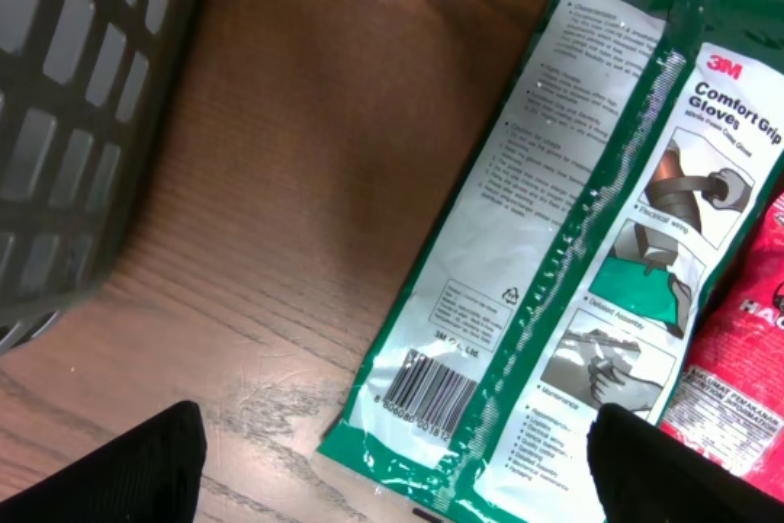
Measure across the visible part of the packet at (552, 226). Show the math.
Actual size ≈ 12.6 cm
Endpoints: (462, 180), (702, 304)
Size in the image = √((702 - 462)² + (304 - 180)²) = 270 px
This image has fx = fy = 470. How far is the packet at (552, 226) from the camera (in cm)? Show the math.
Depth = focal length × actual size / size in the image = 470 × 12.6 / 270 = 21.9 cm
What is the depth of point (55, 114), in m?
0.14
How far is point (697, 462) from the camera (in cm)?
6.8
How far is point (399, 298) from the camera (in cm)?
22.6
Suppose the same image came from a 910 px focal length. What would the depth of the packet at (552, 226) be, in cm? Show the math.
Depth = focal length × actual size / size in the image = 910 × 12.6 / 270 = 42.5 cm
